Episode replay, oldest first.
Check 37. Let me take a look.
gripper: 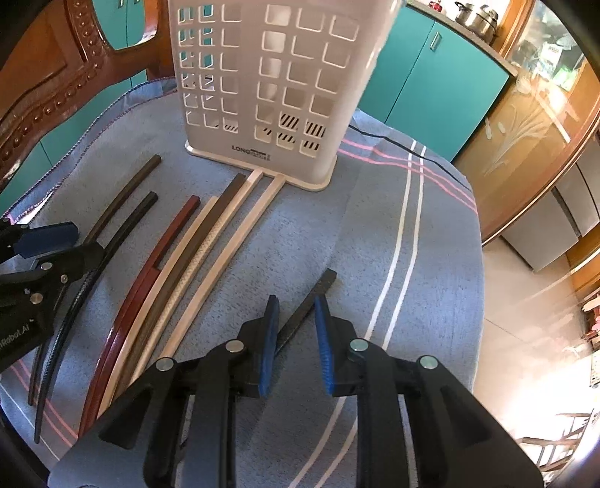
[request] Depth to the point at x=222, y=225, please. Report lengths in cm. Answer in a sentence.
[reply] Looking through the camera, the point at x=222, y=225 is about 14.4 cm away.
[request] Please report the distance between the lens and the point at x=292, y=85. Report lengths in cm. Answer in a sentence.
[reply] The estimated depth of the point at x=292, y=85 from the camera is 11.1 cm.
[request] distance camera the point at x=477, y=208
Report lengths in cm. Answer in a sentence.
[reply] The point at x=477, y=208 lies at roughly 69.5 cm from the camera.
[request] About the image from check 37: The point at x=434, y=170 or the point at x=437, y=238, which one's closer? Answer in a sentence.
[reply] Between the point at x=437, y=238 and the point at x=434, y=170, the one more in the foreground is the point at x=437, y=238.
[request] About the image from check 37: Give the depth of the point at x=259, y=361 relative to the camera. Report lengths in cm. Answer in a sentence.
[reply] Relative to the camera, the point at x=259, y=361 sits at a depth of 7.6 cm.
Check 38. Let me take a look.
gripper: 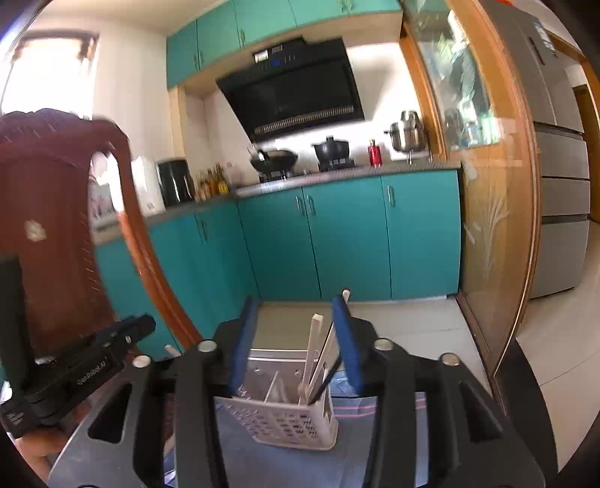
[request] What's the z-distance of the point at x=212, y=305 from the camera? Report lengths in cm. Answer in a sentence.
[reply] The range from the camera to the point at x=212, y=305 is 106.2 cm.
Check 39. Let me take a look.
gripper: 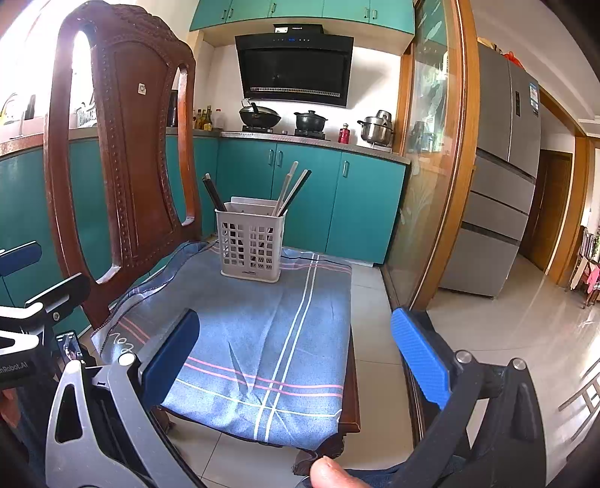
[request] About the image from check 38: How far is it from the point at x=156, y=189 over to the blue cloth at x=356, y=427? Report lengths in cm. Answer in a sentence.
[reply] The real-world distance between the point at x=156, y=189 and the blue cloth at x=356, y=427 is approximately 106.7 cm.
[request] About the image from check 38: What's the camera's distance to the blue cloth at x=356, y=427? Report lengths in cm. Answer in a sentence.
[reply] The z-distance from the camera to the blue cloth at x=356, y=427 is 26.8 cm.
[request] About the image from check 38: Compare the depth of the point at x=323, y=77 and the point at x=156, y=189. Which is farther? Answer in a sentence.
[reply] Measured from the camera, the farther of the point at x=323, y=77 and the point at x=156, y=189 is the point at x=323, y=77.
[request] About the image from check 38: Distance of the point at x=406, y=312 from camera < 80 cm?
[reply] No.
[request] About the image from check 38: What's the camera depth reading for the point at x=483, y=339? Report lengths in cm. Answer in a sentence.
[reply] The point at x=483, y=339 has a depth from the camera of 71.4 cm.
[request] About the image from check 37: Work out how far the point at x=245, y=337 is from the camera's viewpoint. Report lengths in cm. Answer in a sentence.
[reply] From the lens, the point at x=245, y=337 is about 9.0 cm away.
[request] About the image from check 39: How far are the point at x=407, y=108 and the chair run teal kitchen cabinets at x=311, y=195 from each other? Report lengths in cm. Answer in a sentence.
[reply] Between the point at x=407, y=108 and the chair run teal kitchen cabinets at x=311, y=195, the distance is 106.9 cm.
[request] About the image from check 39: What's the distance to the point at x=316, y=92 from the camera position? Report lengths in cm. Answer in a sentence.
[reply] Relative to the camera, the point at x=316, y=92 sits at a depth of 151.9 cm.
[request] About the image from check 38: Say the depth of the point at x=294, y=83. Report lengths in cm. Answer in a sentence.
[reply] The camera sees the point at x=294, y=83 at a depth of 123.7 cm.
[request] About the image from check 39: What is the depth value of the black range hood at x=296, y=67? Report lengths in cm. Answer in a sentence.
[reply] The camera depth at the black range hood at x=296, y=67 is 137.1 cm.
